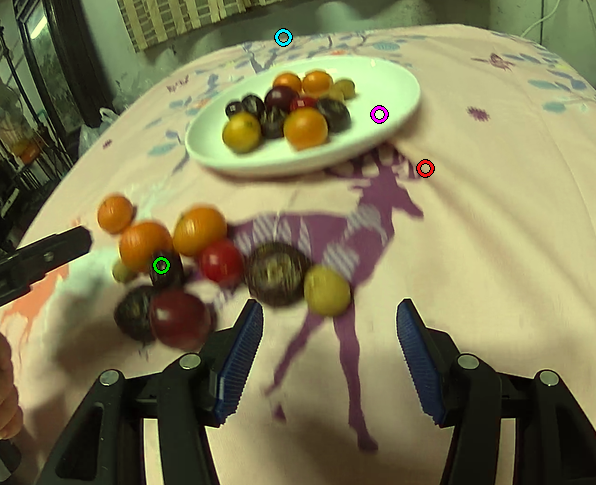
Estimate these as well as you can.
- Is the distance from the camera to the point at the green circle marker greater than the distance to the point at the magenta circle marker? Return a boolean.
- False
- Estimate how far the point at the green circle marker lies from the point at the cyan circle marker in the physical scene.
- Straight line: 41.7 inches.
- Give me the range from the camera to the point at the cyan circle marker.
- The depth is 35.4 inches.
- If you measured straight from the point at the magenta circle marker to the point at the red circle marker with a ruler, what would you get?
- It's about 4.1 inches.
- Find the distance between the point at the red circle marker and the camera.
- 7.8 inches.
